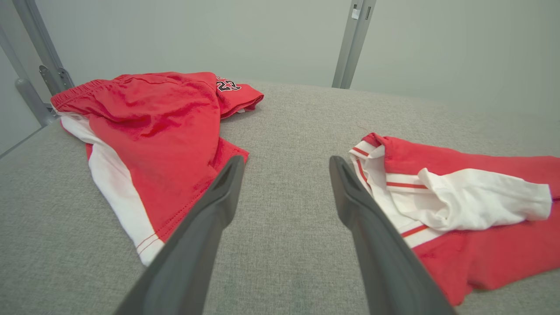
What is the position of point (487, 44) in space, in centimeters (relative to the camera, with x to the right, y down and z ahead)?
(68.8, -35.0, 66.9)

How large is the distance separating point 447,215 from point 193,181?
214 millimetres

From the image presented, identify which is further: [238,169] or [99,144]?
[99,144]

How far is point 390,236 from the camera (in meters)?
0.065

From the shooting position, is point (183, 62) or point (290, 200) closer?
point (290, 200)

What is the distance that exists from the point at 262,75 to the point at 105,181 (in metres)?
0.641

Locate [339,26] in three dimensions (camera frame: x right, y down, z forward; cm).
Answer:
(18.6, -38.5, 65.4)

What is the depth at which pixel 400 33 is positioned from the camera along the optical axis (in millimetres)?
665

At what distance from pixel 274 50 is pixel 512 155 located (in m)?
0.639

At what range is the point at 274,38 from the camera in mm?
679

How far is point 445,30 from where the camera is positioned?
25.66 inches

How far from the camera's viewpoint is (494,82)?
0.745m

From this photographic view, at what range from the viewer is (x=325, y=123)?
0.309 meters

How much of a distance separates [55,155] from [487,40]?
43.07 inches

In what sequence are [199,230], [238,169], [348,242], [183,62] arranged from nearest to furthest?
1. [199,230]
2. [238,169]
3. [348,242]
4. [183,62]

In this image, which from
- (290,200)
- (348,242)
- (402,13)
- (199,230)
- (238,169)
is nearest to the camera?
(199,230)

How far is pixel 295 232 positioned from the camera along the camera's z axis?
183 millimetres

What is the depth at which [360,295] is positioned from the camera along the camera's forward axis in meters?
0.154

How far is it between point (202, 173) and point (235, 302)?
0.344 feet

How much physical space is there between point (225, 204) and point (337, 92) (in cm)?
39.1

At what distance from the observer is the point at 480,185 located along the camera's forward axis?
0.594 feet

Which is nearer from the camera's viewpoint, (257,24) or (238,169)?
(238,169)

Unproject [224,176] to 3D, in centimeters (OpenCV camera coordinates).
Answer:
(-2.3, 1.1, 9.0)
